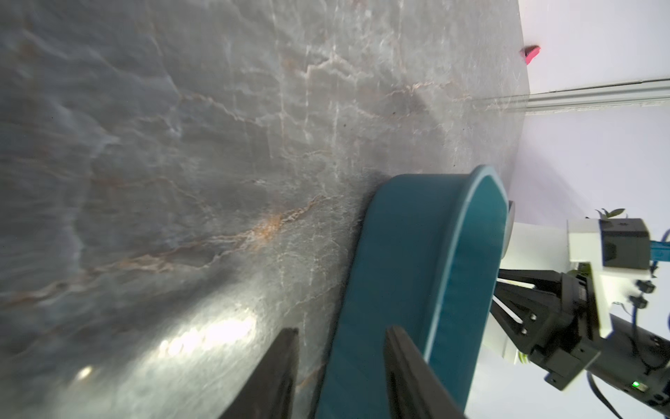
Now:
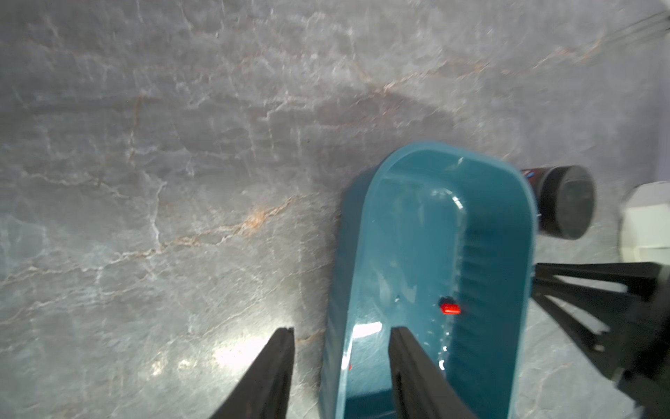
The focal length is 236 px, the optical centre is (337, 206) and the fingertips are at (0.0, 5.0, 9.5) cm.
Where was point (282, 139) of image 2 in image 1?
[319, 112]
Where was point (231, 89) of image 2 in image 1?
[267, 4]
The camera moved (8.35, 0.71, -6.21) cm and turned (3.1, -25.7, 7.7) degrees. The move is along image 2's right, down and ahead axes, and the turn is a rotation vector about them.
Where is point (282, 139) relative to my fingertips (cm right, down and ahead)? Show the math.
In image 1: (319, 112)
Lens distortion: small
Corrected for the turn = (319, 112) rotated by (-3.1, 25.7, -7.7) degrees = (415, 118)
Shift in x = 415 − 282 = 133 px
Pixels from centre = 415 − 337 = 78 px
Depth = (focal length × move right − pixels from centre × move ahead) ÷ shift = (236 × 8.35 − 78 × (-6.21)) ÷ 133 = (1970.6 − (-484.38)) ÷ 133 = 2454.98 ÷ 133 = 18.5 cm
Right of the camera ≈ -4.3 cm
Down from the camera ≈ -5.0 cm
Offset = (right, down, depth) − fingertips = (-4.3, -5.0, 18.5) − (0.0, 5.0, 9.5) = (-4.3, -10.0, 9.0) cm
Is that point where the fingertips would close? no
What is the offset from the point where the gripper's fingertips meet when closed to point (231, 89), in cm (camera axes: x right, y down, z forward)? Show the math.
In image 1: (267, 4)
Lens distortion: small
Corrected for the turn = (267, 4) rotated by (-3.1, 25.7, -7.7) degrees = (352, 38)
Shift in x = 352 − 231 = 121 px
Pixels from centre = 352 − 337 = 15 px
Depth = (focal length × move right − pixels from centre × move ahead) ÷ shift = (236 × 8.35 − 15 × (-6.21)) ÷ 121 = (1970.6 − (-93.15)) ÷ 121 = 2063.75 ÷ 121 = 17.1 cm
Right of the camera ≈ -7.7 cm
Down from the camera ≈ -7.9 cm
Offset = (right, down, depth) − fingertips = (-7.7, -7.9, 17.1) − (0.0, 5.0, 9.5) = (-7.7, -12.9, 7.6) cm
Is that point where the fingertips would close? no
